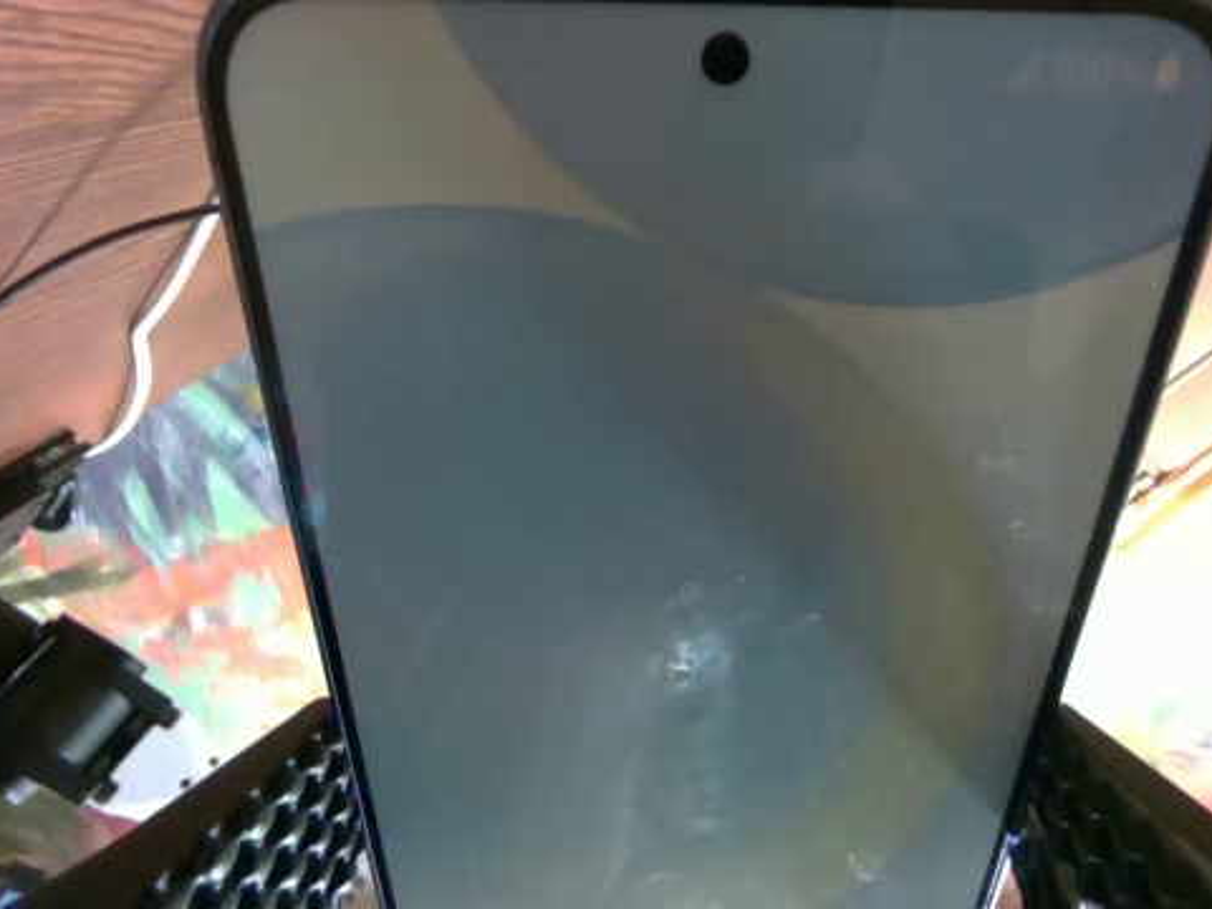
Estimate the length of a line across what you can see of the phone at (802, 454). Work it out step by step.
Real size: about 7.8 cm
Endpoints: (279, 454), (1134, 454)
Size in the image = 1134 - 279 = 855 px
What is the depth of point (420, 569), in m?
0.080
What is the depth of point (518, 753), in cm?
9.1
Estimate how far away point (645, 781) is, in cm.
9.2
